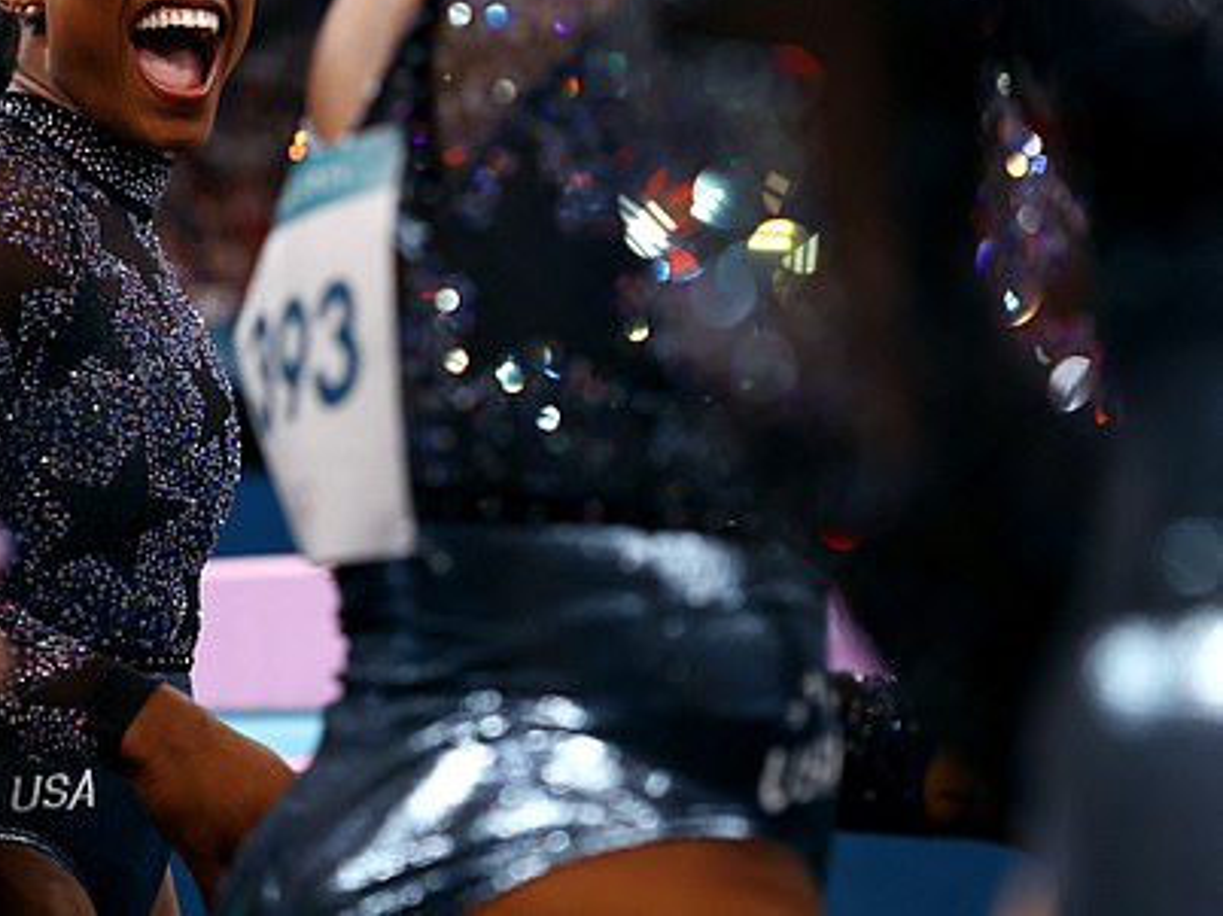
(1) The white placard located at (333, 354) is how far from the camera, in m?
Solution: 1.811 m.
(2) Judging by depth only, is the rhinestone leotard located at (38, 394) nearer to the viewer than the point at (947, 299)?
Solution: No.
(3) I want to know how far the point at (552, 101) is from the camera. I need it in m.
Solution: 1.775 m.
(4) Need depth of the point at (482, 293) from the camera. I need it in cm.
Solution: 177.7 cm.
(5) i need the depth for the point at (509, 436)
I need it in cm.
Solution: 176.4 cm.
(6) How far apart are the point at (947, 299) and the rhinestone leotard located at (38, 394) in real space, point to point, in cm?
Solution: 101.5 cm.
